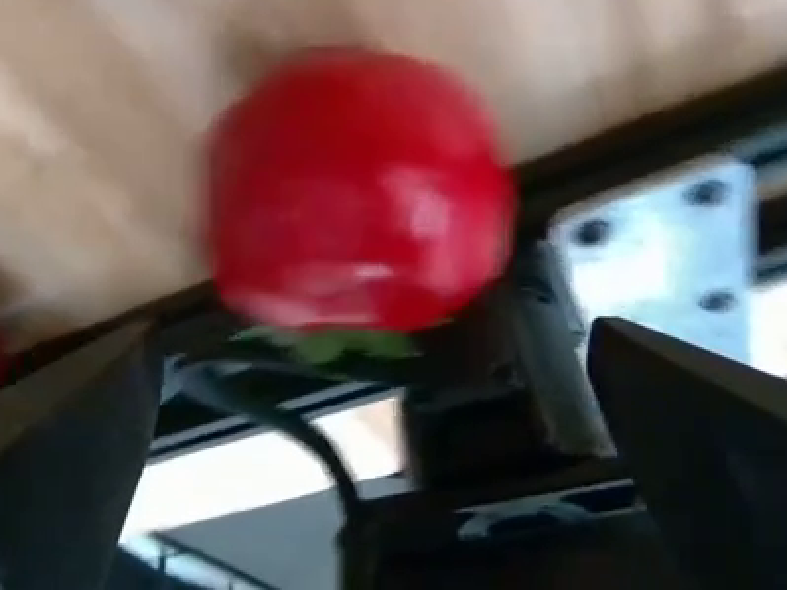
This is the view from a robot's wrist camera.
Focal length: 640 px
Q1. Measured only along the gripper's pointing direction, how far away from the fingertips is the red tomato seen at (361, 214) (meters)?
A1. 0.018

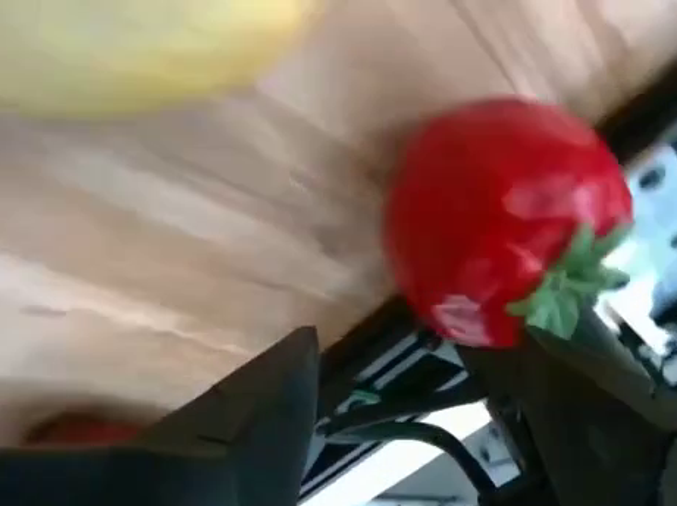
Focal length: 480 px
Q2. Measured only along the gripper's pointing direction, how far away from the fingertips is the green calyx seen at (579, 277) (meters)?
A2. 0.016

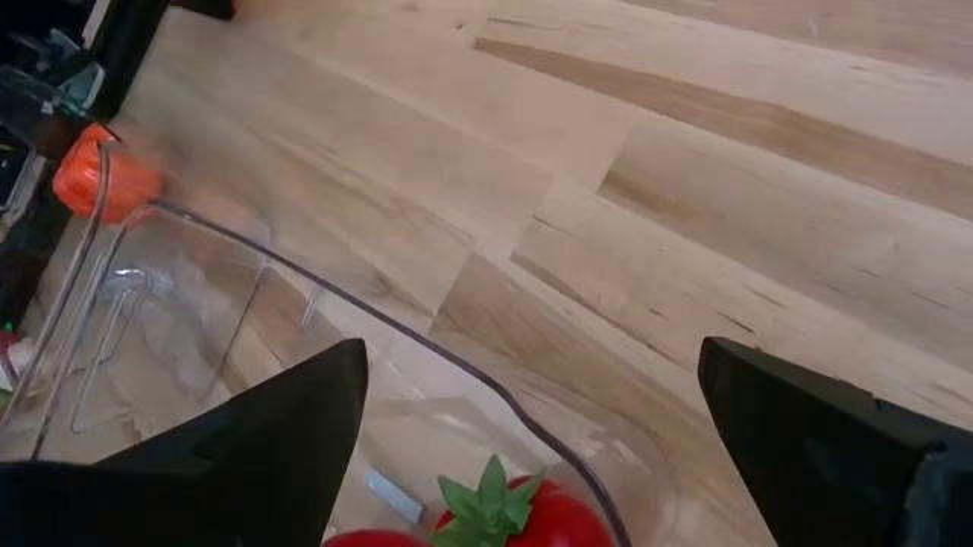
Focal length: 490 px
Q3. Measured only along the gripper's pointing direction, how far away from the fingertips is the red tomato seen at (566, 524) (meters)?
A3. 0.030

